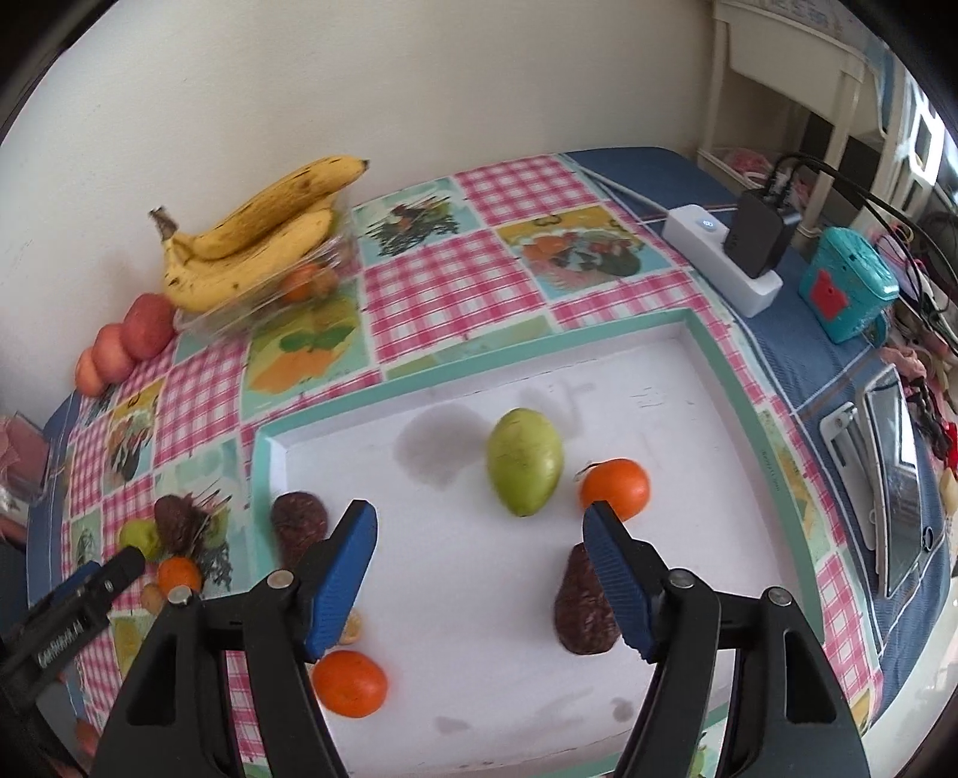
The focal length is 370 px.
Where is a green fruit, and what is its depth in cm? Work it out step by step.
Location: (524, 449)
Opposite edges: (525, 408), (525, 516)
Size in pixels = 516 - 408 = 108 px
Physical size ≈ 5.2 cm
Distance from the camera = focal length * physical size / size in pixels = 370 * 5.2 / 108 = 17.8 cm
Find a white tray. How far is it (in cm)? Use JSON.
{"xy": [487, 695], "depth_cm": 14.8}
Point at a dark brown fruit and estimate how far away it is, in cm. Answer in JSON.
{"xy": [297, 514], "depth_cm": 17.5}
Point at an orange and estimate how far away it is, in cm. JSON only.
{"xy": [620, 482], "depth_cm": 15.9}
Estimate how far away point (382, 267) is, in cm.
30.1
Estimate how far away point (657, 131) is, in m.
0.358
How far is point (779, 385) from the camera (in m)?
0.202
